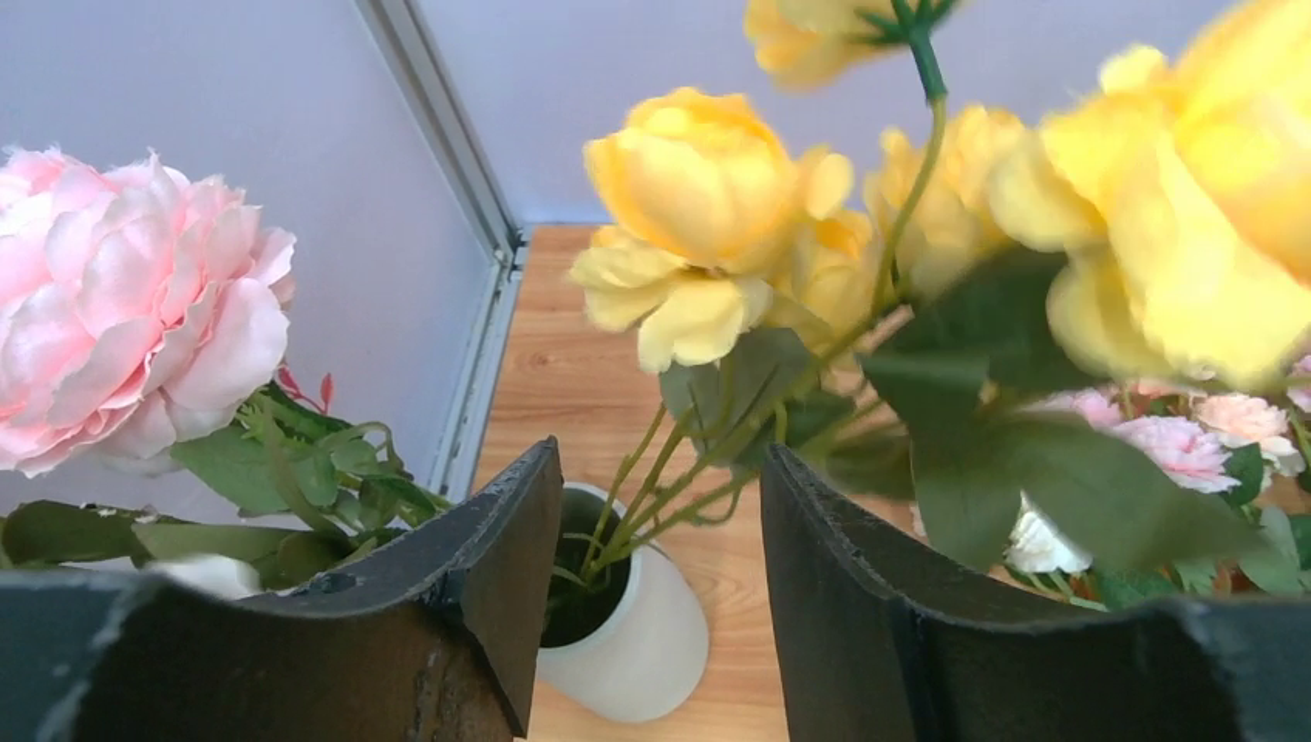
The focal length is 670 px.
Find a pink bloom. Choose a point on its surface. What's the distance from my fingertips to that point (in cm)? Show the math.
Where the fingertips would meet: pixel (661, 455), depth ≈ 14.9 cm
Pink bloom: pixel (147, 286), depth ≈ 13.2 cm
Ahead = object depth - fingertip depth = 13.2 - 14.9 = -1.7 cm
Right of the fingertips ≈ -10.2 cm
Down from the fingertips ≈ -3.5 cm
Straight-line distance = √(ahead² + right² + down²) = √((-1.7)² + (-10.2)² + (-3.5)²) = 10.9 cm
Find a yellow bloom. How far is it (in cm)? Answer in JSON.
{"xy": [1154, 181], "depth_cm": 10.4}
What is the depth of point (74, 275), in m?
0.12
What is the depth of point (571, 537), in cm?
27.5
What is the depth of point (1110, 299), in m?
0.11
